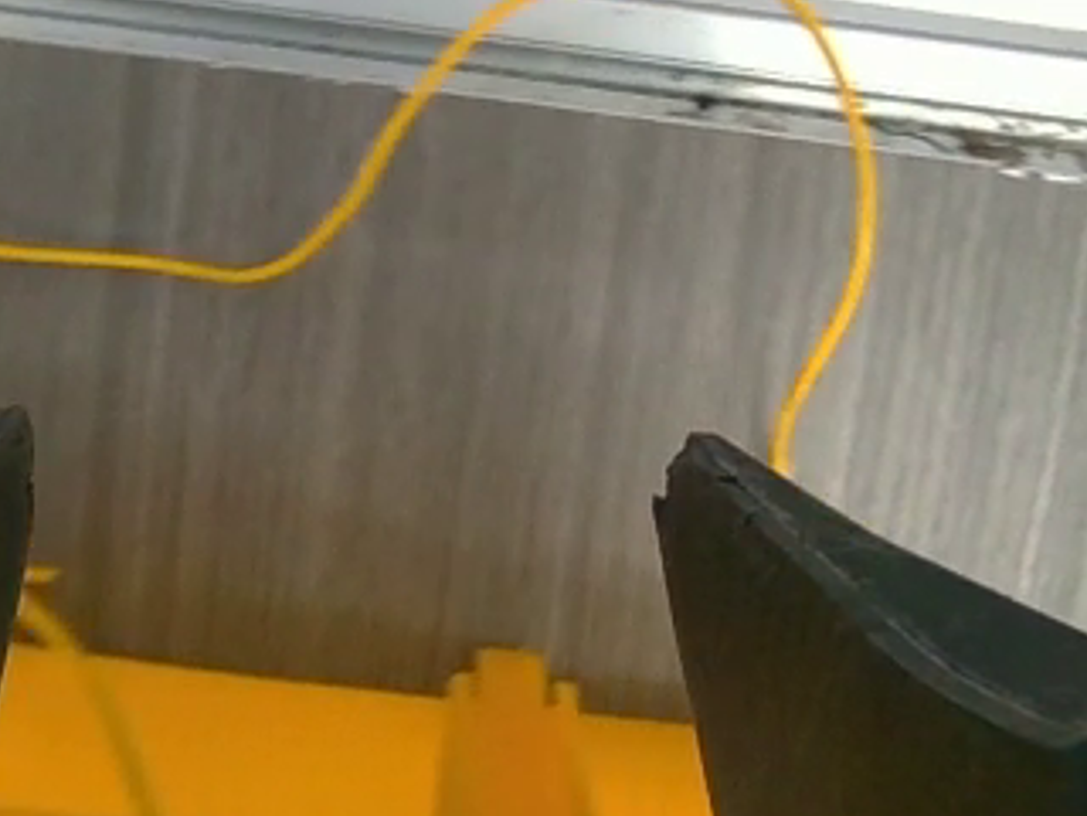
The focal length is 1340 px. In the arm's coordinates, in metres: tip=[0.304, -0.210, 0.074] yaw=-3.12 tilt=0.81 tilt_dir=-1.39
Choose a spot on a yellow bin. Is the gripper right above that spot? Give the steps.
Yellow bin: at (297, 797)
Spot straight below the gripper: (408, 389)
Offset right in the image: about -0.005 m
Offset up in the image: about -0.041 m
Image right, in the arm's axes = (cos(yaw), sin(yaw)) = (cos(-3.12), sin(-3.12)) = (-1.000, -0.022)
Image up, in the arm's axes = (-sin(yaw), cos(yaw)) = (0.022, -1.000)
Move = offset right * image right + offset up * image up = -0.005 * (-1.000, -0.022) + (-0.041) * (0.022, -1.000) = (0.004, 0.041) m
New position = tip + move = (0.304, -0.210) + (0.004, 0.041) = (0.308, -0.169) m
Length of the move = sqrt(0.004^2 + 0.041^2) = 0.041 m
Lined up (within 0.02 m)? 0.041 >= 0.02, so no
